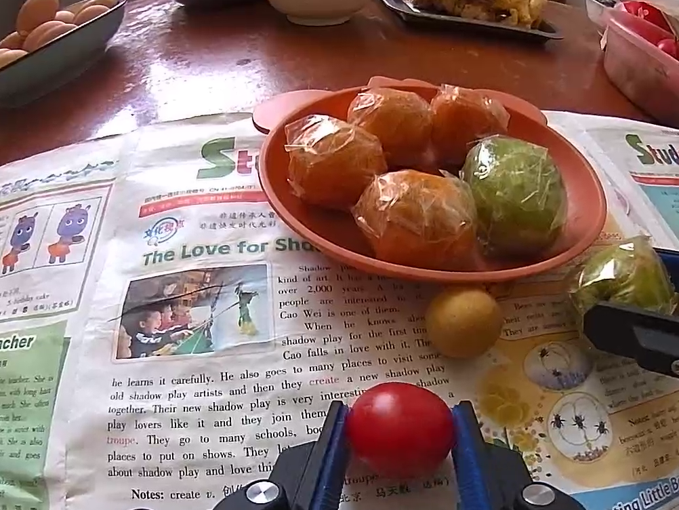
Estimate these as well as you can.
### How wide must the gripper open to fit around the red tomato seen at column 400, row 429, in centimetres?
2.8 centimetres

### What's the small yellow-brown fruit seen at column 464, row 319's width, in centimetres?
2.6 centimetres

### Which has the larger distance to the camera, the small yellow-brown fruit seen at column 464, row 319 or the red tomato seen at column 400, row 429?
the small yellow-brown fruit

